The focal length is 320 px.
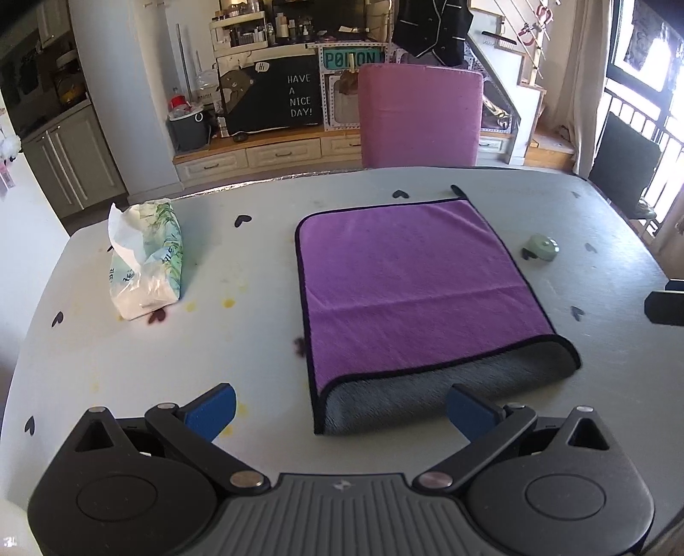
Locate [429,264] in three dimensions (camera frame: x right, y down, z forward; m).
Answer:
(0.115, -0.060, 0.400)

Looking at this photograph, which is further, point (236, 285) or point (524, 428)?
point (236, 285)

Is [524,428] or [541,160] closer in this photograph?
[524,428]

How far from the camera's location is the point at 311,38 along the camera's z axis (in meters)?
1.39

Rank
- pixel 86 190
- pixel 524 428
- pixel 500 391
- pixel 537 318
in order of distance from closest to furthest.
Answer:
pixel 524 428, pixel 500 391, pixel 537 318, pixel 86 190

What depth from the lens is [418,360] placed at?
31.9 centimetres

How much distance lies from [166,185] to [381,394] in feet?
7.38

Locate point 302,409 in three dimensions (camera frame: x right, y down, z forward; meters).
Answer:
(-0.038, 0.094, 0.297)

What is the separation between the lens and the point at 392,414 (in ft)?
0.89

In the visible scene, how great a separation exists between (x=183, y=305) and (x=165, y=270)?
0.06m

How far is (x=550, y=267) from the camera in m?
0.40

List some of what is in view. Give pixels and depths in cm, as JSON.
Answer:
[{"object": "grey strip", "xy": [427, 397], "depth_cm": 27.8}, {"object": "tissue pack", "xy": [145, 264], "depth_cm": 32.6}, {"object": "purple towel", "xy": [410, 278], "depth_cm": 38.6}, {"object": "grey table", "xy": [213, 351], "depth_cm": 33.6}, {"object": "pink chair", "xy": [421, 116], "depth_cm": 154.2}]

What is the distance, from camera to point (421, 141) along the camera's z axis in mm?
1660

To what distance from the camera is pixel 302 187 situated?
0.52 metres

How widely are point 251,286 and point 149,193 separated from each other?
6.971 ft

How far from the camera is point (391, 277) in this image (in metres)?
0.39

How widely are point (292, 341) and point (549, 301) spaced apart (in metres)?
0.34

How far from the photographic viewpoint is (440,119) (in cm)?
156.8
